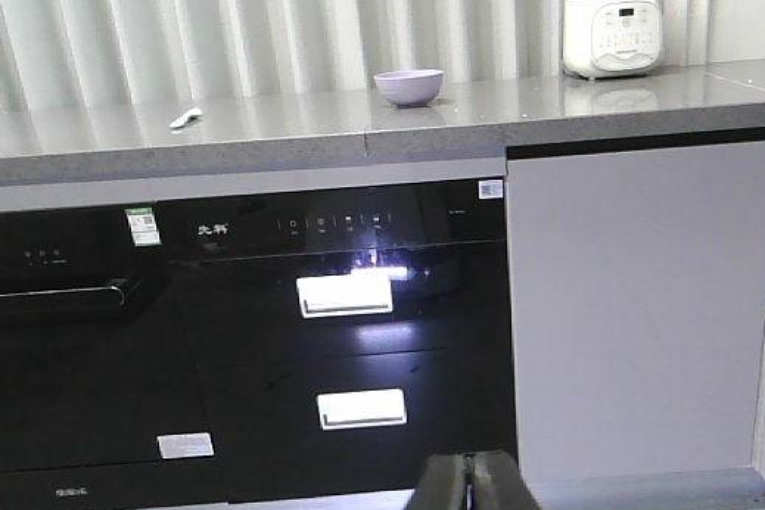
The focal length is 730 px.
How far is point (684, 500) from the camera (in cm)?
151.0
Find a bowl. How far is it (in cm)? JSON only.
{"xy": [407, 87], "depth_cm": 134.5}
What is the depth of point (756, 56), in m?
1.722
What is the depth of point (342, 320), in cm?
131.4
